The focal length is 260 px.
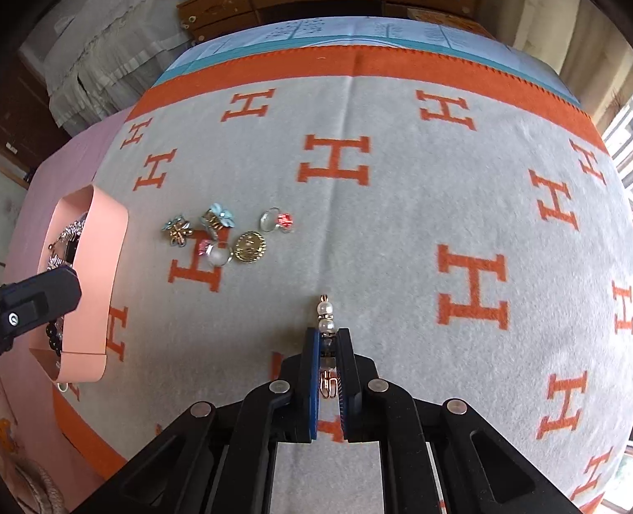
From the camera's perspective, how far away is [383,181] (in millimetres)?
151

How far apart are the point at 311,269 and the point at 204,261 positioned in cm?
7.2

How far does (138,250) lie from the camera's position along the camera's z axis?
0.172 metres

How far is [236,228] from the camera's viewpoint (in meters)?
0.158

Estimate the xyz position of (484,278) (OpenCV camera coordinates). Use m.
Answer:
(0.096, 0.010, 0.122)

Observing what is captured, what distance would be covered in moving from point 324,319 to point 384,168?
10.2 cm

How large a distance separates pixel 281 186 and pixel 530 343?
18.7cm

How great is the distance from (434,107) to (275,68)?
171mm

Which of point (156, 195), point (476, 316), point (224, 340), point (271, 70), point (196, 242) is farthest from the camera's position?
point (271, 70)

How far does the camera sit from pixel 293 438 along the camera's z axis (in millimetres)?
63

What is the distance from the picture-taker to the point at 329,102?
18.2 cm

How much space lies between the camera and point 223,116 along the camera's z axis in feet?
0.660

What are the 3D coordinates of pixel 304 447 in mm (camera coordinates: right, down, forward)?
(-8, 104, 111)

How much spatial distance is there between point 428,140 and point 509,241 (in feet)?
0.293

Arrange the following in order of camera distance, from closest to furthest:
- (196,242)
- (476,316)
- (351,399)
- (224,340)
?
(351,399), (476,316), (224,340), (196,242)

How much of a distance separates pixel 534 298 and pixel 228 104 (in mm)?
297

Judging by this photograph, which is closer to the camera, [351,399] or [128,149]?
[351,399]

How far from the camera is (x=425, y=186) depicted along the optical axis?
0.145m

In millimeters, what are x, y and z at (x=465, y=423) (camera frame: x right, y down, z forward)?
(43, 48, 53)

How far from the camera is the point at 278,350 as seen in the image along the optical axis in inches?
5.12

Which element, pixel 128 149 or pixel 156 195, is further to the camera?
pixel 128 149

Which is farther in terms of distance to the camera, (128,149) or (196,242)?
(128,149)

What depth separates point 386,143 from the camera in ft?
0.525
